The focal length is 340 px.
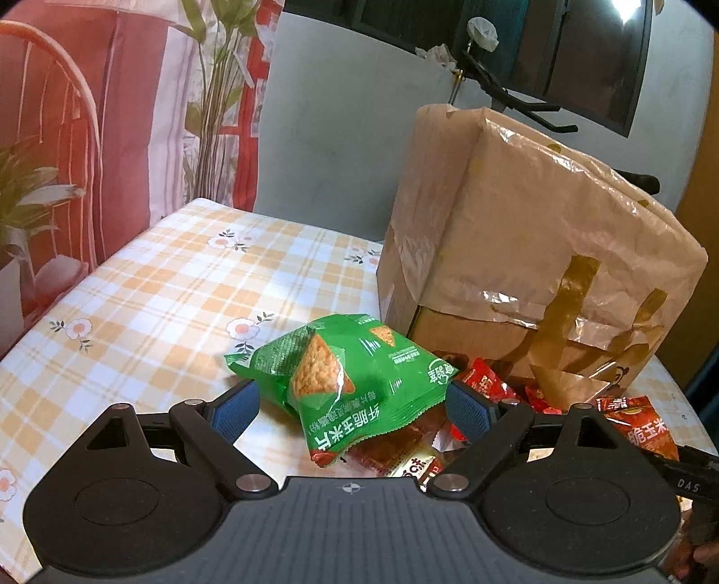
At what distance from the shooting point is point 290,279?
0.38 metres

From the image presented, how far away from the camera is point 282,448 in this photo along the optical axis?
0.687 feet

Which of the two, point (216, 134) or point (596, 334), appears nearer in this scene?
point (596, 334)

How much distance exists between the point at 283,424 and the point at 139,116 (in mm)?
430

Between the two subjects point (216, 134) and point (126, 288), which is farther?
point (216, 134)

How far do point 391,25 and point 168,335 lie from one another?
158.9cm

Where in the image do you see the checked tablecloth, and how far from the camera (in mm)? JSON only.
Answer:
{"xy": [148, 288], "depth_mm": 310}

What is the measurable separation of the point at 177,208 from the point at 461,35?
1.74 metres

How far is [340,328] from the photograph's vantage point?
0.713ft

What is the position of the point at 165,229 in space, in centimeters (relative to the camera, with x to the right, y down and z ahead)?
(-26.4, -10.6, 41.9)

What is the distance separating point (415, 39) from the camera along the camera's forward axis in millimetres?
1235

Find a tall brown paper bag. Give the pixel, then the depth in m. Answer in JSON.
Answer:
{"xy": [530, 252], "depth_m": 0.195}

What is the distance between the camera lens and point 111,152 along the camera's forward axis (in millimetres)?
312

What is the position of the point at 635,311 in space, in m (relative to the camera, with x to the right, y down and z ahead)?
(0.251, 0.007, 0.217)

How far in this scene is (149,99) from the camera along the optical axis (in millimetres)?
337

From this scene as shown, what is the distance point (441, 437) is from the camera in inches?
8.74

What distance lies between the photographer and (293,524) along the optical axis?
49 mm

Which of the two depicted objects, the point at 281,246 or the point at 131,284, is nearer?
the point at 131,284

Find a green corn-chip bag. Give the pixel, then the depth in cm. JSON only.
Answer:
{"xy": [355, 382], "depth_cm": 18.7}

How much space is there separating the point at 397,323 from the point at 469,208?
0.388ft
